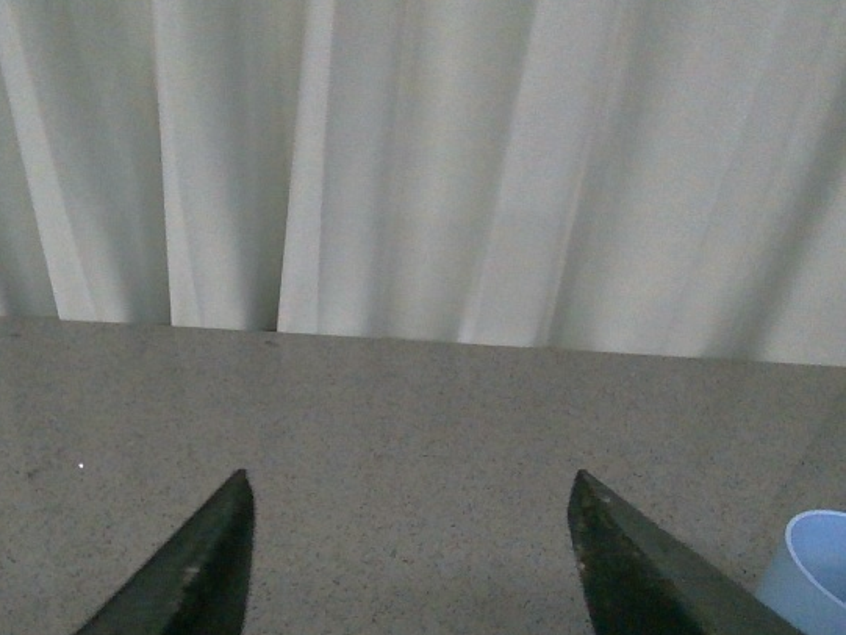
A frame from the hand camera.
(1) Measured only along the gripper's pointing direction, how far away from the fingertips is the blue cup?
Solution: 5.2 inches
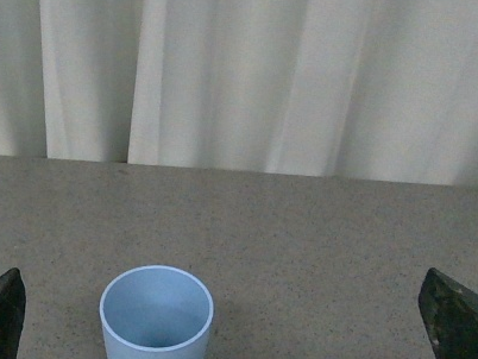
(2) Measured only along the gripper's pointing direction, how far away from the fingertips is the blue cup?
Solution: 7.9 inches
